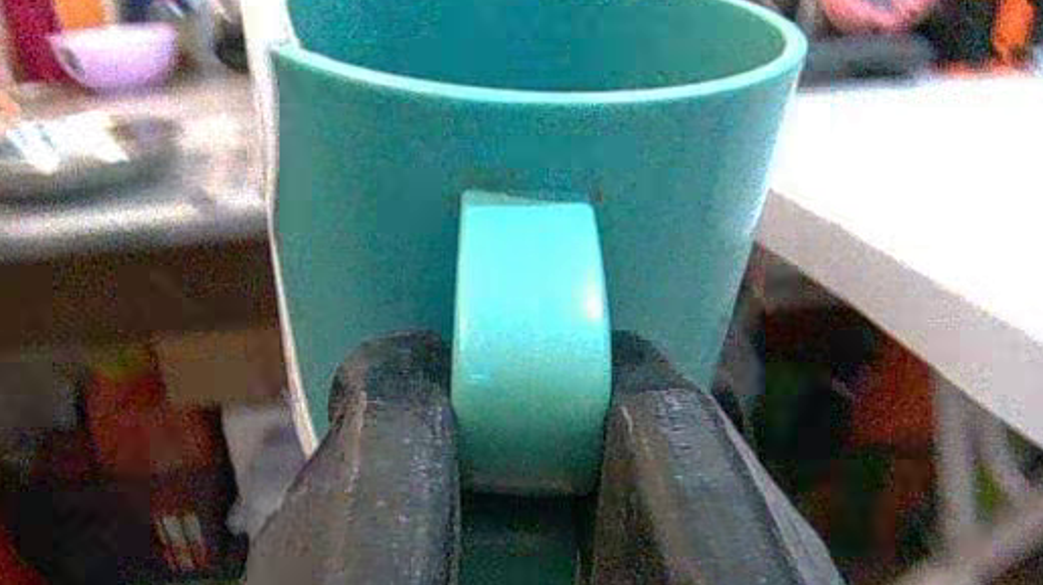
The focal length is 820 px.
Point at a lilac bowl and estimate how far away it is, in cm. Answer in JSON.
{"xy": [128, 55], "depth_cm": 92.6}
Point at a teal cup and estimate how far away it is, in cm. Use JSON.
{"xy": [525, 152], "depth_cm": 8.7}
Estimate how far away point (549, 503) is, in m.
0.08
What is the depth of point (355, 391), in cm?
7.7
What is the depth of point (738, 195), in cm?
10.4
